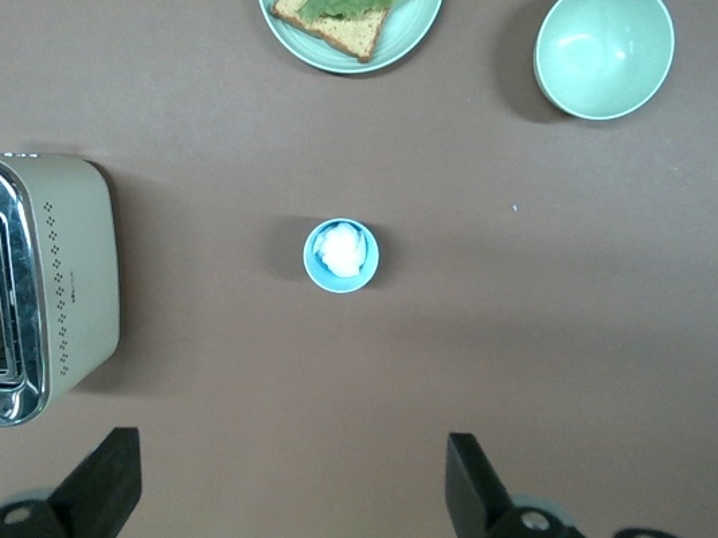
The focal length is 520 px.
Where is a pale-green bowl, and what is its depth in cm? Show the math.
Position in the image: (605, 46)
Opposite edges: (535, 48), (672, 48)
Size in the image = 672 - 535 = 137 px
Physical size ≈ 13.2 cm
Distance = focal length × physical size / size in the image = 520 × 13.2 / 137 = 50.1 cm
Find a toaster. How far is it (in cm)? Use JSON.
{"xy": [16, 223], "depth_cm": 44.5}
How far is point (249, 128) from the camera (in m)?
0.593
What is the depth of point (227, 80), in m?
0.584
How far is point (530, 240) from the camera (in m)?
0.602
